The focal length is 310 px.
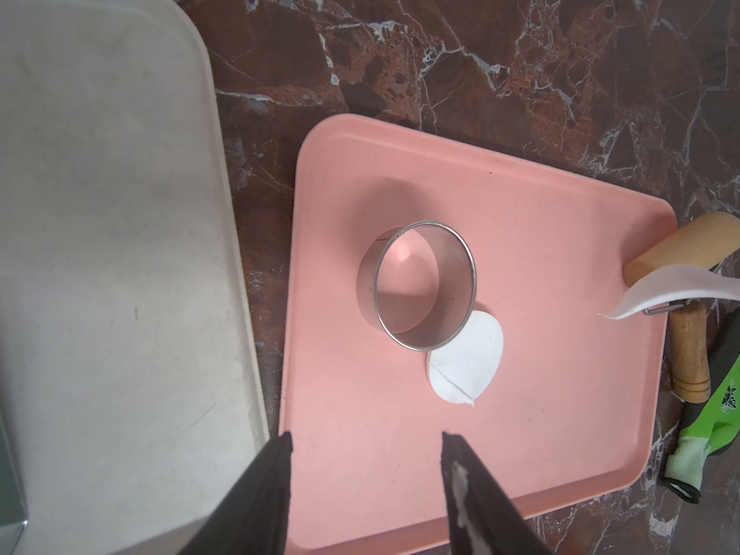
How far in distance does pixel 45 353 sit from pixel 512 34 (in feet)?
1.136

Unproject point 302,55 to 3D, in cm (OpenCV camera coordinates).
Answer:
(-4.0, -12.1, 18.1)

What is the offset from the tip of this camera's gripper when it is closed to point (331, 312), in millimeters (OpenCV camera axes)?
(-23, -30, 100)

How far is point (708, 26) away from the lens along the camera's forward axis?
1.103 feet

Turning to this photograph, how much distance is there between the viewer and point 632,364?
1.067 feet

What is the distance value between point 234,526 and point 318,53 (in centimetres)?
21.1

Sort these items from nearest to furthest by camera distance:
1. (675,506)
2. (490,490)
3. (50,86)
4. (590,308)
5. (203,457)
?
(490,490) < (50,86) < (203,457) < (590,308) < (675,506)

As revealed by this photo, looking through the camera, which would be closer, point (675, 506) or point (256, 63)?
point (256, 63)

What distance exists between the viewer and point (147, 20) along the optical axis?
14.4 centimetres

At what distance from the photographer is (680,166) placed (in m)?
0.338

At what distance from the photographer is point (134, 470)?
161 mm

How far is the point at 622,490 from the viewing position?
1.122 ft

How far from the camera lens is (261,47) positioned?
0.564 ft

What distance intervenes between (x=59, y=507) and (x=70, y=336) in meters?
0.080

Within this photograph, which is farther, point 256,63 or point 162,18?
point 256,63

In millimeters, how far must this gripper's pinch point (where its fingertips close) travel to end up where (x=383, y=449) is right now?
138

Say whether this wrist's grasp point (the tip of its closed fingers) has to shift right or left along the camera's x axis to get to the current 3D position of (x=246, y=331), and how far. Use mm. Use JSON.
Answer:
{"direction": "left", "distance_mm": 66}

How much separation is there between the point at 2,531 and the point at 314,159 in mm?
227

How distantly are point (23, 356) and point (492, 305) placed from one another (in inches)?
10.95

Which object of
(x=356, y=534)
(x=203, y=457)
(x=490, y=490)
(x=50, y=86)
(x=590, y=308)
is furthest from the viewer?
(x=590, y=308)

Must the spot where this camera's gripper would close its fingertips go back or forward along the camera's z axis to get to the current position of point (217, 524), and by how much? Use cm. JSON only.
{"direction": "back", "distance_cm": 3.2}

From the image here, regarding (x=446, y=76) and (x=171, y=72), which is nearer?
(x=171, y=72)

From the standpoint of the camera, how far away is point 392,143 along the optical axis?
0.202 m

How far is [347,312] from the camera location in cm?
19.9

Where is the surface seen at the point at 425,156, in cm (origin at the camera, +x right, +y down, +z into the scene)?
(3.7, -7.7, 21.3)

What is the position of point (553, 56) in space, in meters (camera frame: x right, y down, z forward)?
(0.150, -0.170, 0.256)

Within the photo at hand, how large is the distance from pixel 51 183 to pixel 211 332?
0.314 ft
